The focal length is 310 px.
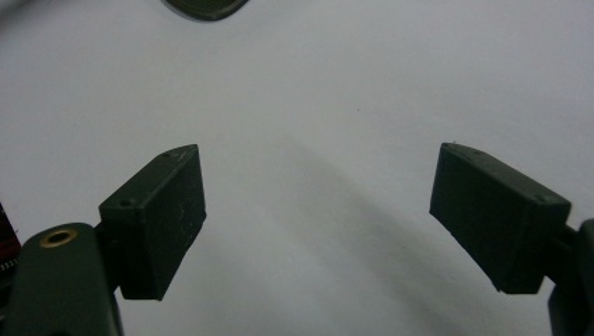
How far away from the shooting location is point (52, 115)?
0.782 feet

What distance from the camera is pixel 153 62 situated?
239 millimetres

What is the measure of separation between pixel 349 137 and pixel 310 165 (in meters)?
0.026

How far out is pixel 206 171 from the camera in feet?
0.583

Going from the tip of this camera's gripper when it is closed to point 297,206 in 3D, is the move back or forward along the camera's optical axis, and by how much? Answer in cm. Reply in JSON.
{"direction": "forward", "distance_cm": 4.1}

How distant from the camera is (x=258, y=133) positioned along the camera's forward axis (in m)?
0.181

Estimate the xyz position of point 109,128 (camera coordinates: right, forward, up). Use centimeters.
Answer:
(-13.2, 21.5, 2.8)

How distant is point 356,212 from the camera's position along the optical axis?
0.474 feet

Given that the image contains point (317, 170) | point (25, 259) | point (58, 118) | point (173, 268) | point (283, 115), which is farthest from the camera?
point (58, 118)

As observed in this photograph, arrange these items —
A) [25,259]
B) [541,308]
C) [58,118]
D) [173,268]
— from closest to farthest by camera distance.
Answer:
[25,259] → [173,268] → [541,308] → [58,118]

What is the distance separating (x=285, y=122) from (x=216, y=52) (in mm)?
92

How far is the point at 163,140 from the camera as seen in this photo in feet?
0.645

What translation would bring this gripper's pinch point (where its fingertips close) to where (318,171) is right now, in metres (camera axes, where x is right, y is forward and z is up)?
(0.003, 0.047, 0.005)

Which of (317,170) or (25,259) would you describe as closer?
(25,259)

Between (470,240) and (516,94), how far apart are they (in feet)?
0.356

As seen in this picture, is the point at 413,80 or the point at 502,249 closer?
the point at 502,249

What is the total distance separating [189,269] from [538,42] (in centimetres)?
22.0

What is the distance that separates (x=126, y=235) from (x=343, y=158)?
0.370ft

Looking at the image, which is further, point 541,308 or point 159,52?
point 159,52

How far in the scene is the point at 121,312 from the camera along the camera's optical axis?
5.79 inches

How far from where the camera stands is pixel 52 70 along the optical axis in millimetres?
270

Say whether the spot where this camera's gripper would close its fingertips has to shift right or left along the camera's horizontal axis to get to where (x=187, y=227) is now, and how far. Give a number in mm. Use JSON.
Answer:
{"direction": "left", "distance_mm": 41}

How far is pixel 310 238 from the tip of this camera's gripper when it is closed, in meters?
0.041

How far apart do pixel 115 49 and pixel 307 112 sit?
0.640ft

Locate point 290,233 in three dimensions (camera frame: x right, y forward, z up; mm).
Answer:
(-3, 147, -32)

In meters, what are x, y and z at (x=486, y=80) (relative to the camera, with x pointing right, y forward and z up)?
(0.101, 0.161, 0.046)

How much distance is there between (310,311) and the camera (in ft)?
0.421
